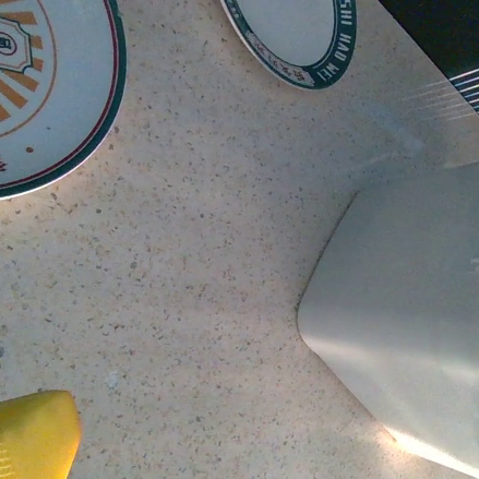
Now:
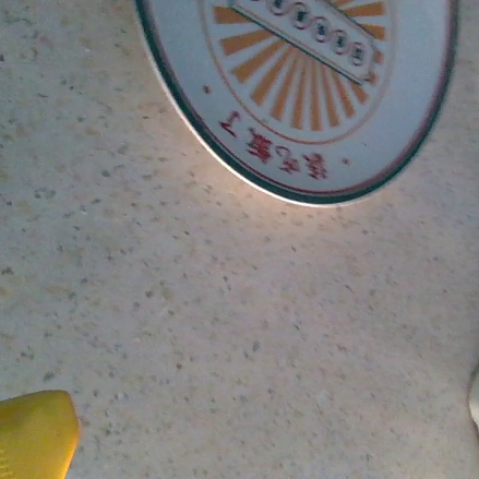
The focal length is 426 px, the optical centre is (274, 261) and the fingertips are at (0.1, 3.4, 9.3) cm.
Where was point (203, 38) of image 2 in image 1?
out of view
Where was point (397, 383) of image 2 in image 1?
[205, 341]
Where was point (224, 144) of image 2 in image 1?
out of view
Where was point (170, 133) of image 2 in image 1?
out of view
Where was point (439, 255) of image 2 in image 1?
[204, 211]
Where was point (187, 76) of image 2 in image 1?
out of view
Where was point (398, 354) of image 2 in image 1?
[193, 314]
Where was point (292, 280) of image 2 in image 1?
[22, 278]
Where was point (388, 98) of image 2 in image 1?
[64, 78]
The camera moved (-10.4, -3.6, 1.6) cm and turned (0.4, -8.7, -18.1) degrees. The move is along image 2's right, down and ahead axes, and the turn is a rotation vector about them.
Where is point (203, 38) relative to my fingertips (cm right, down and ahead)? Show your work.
Match in image 1: out of view, so can't triangulate
Depth ≈ 16.8 cm
Right of the camera = (x - centre x) × depth / focal length = (203 - 274) × 16.8 / 426 = -2.8 cm
Down from the camera = (y - centre y) × depth / focal length = (38 - 261) × 16.8 / 426 = -8.8 cm
Offset = (right, down, depth) - fingertips = (-2.8, -8.8, 16.8) - (0.1, 3.4, 9.3) = (-2.9, -12.2, 7.5) cm
Would the fingertips close on that exact spot? no
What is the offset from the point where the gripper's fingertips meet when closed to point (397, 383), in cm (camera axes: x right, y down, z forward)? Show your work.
Match in image 1: (205, 341)
Lens distortion: small
With the camera's turn undone = (205, 341) rotated by (-0.4, 8.7, 18.1) degrees = (248, 328)
Disparity in x = 248 - 397 = -149 px
Pixels from centre = 248 - 274 = -26 px
Depth = (focal length × move right - pixels from centre × move ahead) / disparity = (426 × (-10.4) - (-26) × 1.6) / (-149) = (-4430.4 - (-41.6)) / (-149) = -4388.8 / (-149) = 29.5 cm
Right of the camera = (x - centre x) × depth / focal length = (397 - 274) × 29.5 / 426 = 8.5 cm
Down from the camera = (y - centre y) × depth / focal length = (383 - 261) × 29.5 / 426 = 8.4 cm
Offset = (right, down, depth) - fingertips = (8.5, 8.4, 29.5) - (0.1, 3.4, 9.3) = (8.4, 5.0, 20.2) cm
Would the fingertips close on that exact spot? no
